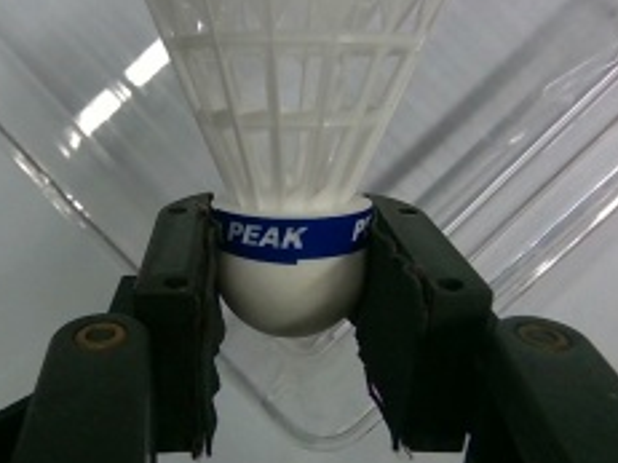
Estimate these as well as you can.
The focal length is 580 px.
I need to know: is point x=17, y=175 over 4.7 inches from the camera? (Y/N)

Y.

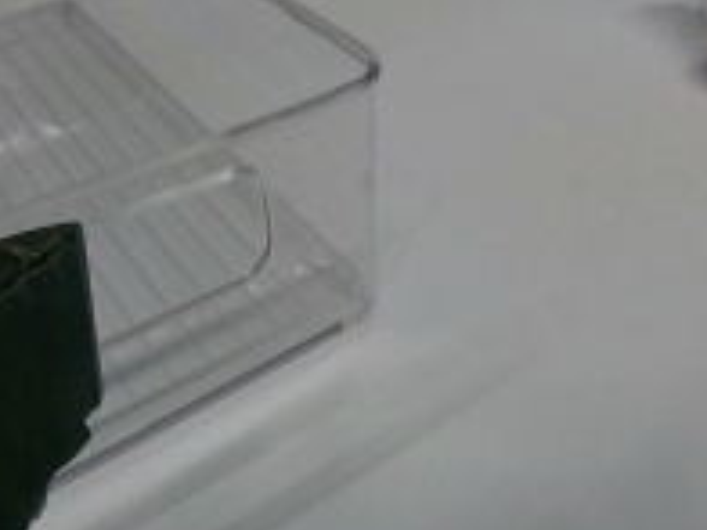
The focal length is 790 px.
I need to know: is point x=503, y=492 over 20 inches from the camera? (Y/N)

N.

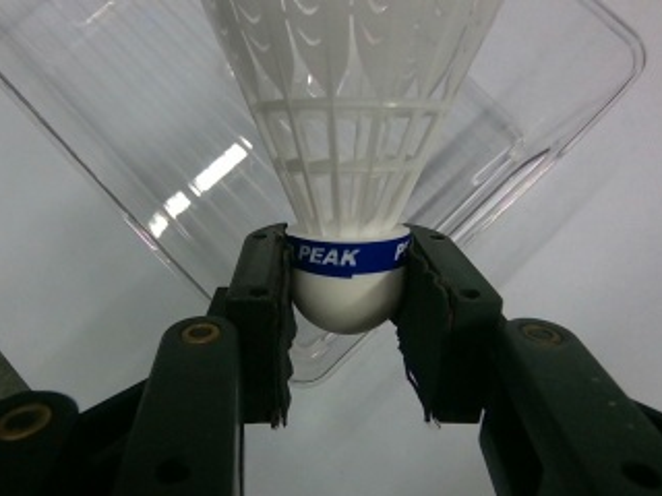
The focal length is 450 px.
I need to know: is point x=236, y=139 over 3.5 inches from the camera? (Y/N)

Y.

